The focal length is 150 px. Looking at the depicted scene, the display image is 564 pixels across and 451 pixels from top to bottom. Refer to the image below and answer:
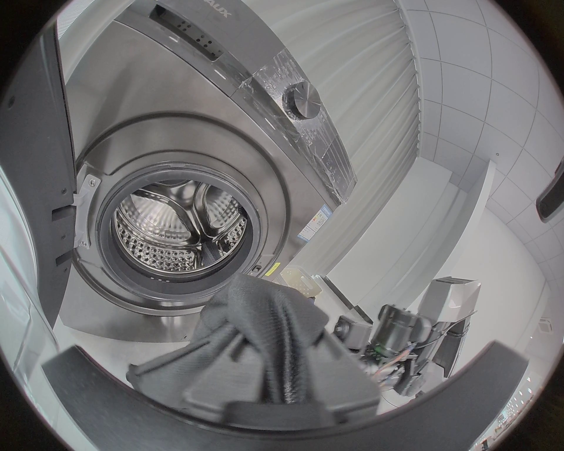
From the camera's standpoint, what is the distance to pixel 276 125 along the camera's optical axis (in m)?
0.20

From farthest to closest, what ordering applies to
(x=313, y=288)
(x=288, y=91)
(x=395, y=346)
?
(x=313, y=288)
(x=288, y=91)
(x=395, y=346)

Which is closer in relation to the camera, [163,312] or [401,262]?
[163,312]

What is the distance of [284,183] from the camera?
10.85 inches

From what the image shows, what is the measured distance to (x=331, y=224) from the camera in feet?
5.00

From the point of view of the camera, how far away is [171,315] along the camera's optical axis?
1.028ft

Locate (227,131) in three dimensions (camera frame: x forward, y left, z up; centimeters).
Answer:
(18.1, 7.4, 12.7)

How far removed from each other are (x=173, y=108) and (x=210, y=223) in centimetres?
49.1

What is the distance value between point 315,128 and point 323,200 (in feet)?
0.57

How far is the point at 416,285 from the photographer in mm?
1675

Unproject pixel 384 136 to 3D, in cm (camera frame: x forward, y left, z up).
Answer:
(117.8, -99.5, 85.4)

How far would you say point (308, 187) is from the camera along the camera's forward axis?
31.0 centimetres

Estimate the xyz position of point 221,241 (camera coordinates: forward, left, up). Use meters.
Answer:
(0.604, 0.247, -0.067)

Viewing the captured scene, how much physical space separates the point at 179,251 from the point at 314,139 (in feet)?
1.87

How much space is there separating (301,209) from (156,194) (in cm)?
44.9

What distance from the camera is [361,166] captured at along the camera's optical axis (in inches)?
48.54

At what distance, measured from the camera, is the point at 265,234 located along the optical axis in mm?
340

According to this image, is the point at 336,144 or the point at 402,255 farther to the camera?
the point at 402,255

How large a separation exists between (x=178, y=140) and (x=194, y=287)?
0.34 meters

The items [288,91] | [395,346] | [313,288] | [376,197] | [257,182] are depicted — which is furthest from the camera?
[376,197]

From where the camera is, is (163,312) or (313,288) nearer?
(163,312)

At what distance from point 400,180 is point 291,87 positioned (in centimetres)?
271.5

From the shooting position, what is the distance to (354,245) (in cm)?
228.5
